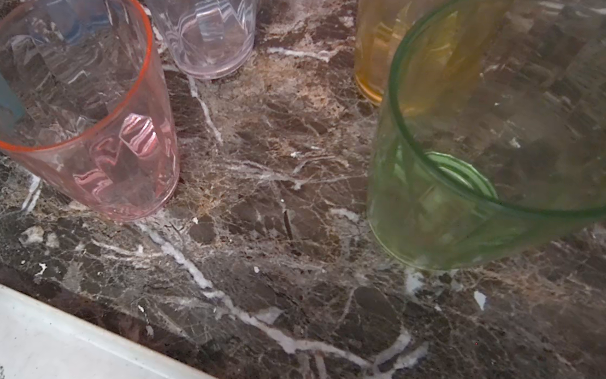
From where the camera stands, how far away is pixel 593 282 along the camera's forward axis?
0.210m

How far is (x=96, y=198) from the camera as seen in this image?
0.545ft

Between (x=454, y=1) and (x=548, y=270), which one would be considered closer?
(x=454, y=1)

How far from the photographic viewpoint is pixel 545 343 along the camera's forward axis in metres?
0.195

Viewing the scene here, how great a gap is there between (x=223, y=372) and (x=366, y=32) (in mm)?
185

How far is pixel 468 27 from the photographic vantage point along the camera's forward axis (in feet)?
0.536

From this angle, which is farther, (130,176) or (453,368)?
(453,368)

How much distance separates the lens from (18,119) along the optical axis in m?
0.155

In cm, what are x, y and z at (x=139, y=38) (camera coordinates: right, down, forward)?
(-7.4, -6.4, 16.3)

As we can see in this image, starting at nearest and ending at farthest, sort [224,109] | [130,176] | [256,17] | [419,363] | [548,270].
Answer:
[130,176], [419,363], [548,270], [224,109], [256,17]

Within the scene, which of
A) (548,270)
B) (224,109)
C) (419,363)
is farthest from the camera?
(224,109)

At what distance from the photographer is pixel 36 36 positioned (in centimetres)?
16.1

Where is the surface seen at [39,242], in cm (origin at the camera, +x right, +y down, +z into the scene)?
(-16.5, 3.0, 19.8)

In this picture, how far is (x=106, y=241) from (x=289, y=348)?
0.122 meters

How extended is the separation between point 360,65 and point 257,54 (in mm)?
71

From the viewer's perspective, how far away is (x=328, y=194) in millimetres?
223

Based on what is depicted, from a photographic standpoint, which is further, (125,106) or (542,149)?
(542,149)

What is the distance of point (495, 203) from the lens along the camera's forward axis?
121 mm

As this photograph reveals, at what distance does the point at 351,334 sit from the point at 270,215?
7.4 cm

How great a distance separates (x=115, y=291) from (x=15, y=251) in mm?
75

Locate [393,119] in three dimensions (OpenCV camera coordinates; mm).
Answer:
(27, -20, 134)

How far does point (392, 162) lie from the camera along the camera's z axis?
146 millimetres

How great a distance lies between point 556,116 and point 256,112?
0.146 m
